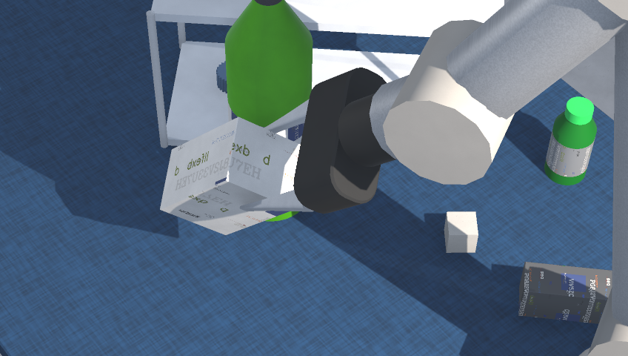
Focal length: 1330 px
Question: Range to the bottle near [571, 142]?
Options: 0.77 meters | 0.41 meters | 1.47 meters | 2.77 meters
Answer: 1.47 meters

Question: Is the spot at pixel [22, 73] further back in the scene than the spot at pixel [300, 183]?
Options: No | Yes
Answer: Yes

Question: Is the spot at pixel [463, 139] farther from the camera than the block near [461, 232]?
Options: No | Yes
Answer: No

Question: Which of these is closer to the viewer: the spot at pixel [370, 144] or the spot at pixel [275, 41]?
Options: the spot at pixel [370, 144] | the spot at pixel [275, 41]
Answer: the spot at pixel [370, 144]

